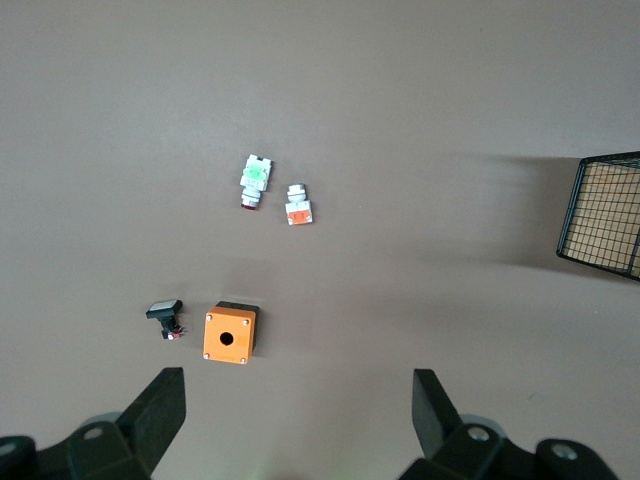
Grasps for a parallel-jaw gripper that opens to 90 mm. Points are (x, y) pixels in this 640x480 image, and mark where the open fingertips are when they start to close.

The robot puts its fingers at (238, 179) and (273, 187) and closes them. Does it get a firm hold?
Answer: Yes

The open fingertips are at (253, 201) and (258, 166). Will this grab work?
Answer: No

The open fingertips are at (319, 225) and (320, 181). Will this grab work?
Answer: No

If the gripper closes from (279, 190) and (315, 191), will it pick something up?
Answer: Yes

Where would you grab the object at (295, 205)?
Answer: [[281, 205], [316, 202]]

